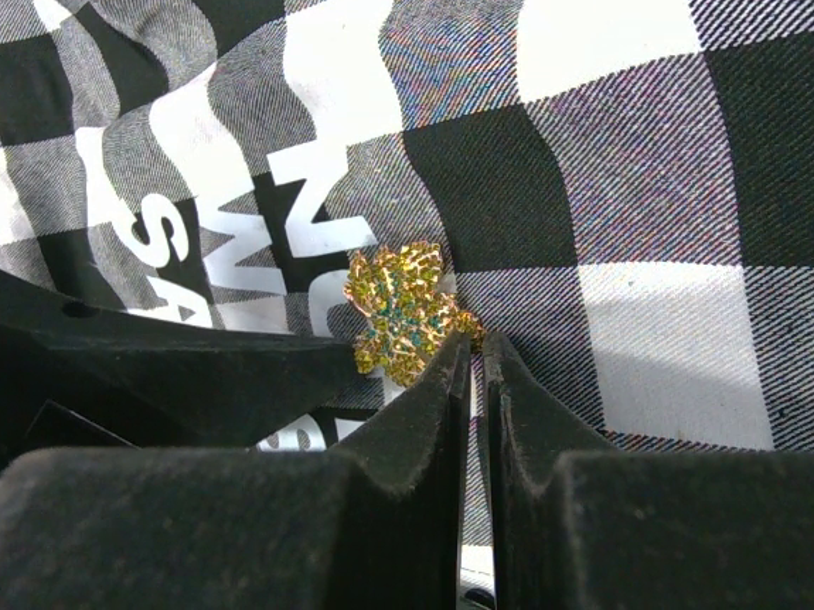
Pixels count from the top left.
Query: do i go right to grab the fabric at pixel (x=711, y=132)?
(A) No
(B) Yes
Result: (B) Yes
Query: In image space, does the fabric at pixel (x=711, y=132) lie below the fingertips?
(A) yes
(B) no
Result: (B) no
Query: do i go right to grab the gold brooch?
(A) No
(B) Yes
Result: (A) No
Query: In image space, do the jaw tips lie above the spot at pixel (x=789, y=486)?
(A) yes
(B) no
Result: (A) yes
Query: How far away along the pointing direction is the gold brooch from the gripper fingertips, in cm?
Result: 0.9 cm
